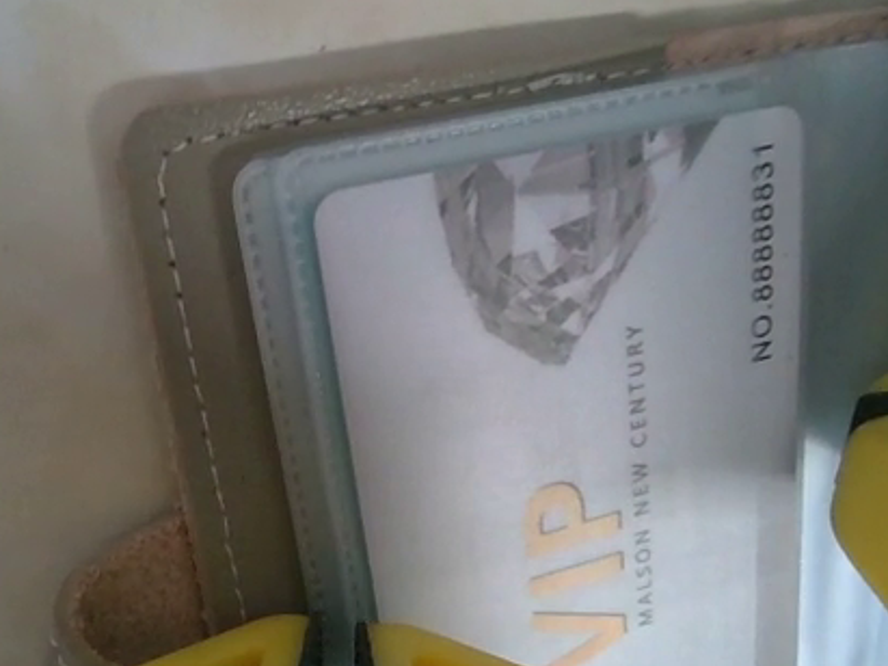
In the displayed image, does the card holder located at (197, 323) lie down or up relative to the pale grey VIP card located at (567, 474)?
Up
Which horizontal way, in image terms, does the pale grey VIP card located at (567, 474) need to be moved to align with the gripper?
Left
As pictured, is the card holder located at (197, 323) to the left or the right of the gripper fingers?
Left
